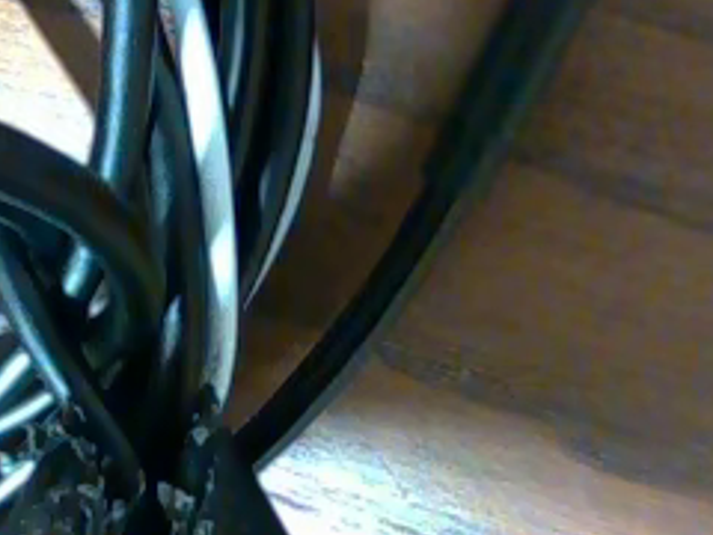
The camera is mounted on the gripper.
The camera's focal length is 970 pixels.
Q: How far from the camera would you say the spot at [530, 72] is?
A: 96 mm
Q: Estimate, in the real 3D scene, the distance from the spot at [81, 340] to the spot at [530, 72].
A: 49 mm
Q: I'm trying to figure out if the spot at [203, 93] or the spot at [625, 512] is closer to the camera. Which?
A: the spot at [203, 93]
